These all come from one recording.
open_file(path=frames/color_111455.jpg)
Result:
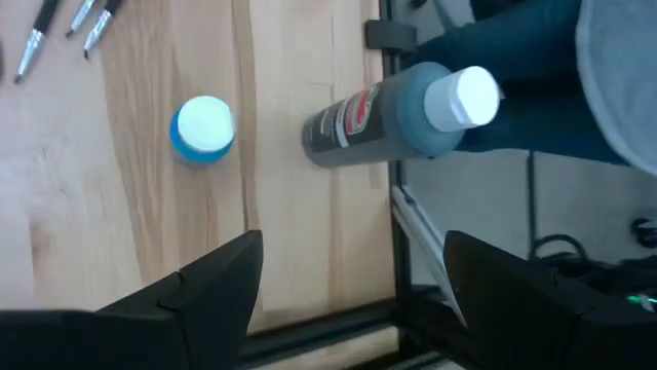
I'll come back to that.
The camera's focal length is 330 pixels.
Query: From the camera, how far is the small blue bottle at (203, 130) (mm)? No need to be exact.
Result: Estimated at 158 mm.
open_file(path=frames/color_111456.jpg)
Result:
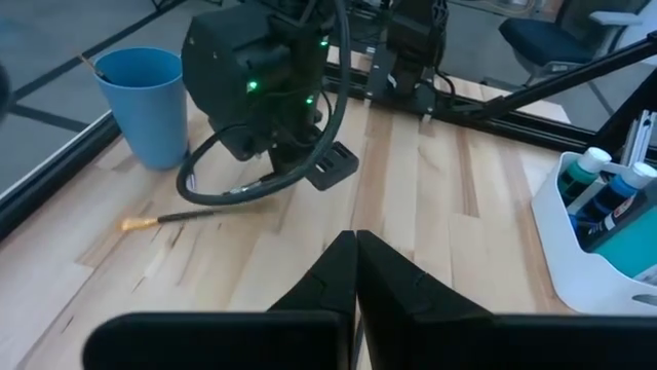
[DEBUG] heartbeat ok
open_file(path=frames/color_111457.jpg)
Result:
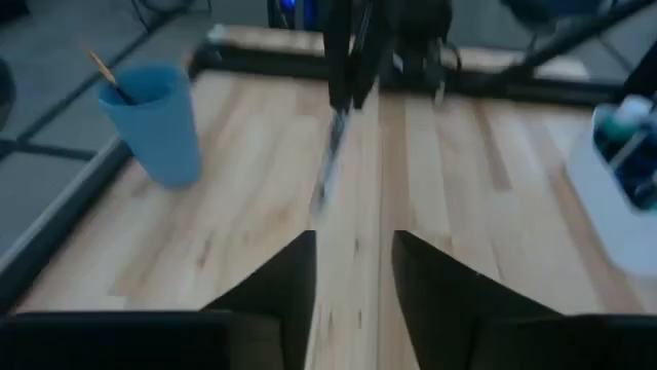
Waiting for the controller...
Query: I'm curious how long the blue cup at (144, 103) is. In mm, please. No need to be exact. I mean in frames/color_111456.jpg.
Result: I make the blue cup at (144, 103) about 135 mm.
